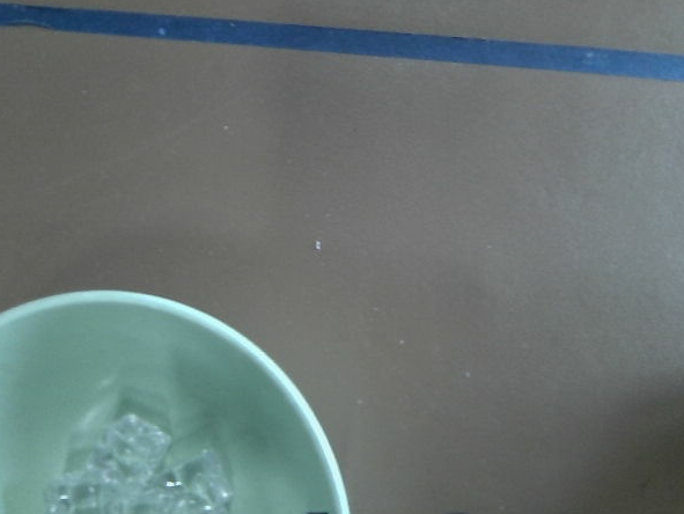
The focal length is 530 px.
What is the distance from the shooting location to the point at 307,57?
206 millimetres

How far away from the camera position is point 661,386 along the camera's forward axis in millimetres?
185

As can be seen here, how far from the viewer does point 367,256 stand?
196 millimetres

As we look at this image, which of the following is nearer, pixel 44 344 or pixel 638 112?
pixel 44 344

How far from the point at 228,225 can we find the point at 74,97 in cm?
8.1

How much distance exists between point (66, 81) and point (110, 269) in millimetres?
78

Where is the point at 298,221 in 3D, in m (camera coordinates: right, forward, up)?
(-0.016, 0.199, 0.013)

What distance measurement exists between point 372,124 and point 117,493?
0.160 metres

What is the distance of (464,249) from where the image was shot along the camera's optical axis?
0.638 ft

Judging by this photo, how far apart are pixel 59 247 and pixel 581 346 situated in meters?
0.195

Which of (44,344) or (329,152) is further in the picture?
(329,152)

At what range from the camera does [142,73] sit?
20.9 cm

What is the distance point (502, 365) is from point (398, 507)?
0.061 m

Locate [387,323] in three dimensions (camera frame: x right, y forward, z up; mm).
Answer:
(16, 193, -24)

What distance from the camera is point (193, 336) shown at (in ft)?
0.597

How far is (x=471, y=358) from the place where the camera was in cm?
19.0

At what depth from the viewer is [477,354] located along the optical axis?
190mm

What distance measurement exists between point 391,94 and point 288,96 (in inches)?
1.55

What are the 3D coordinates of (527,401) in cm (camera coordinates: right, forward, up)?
(6.5, 18.7, -5.0)

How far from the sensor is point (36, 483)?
0.182 meters

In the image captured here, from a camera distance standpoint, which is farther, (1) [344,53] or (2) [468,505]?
(1) [344,53]
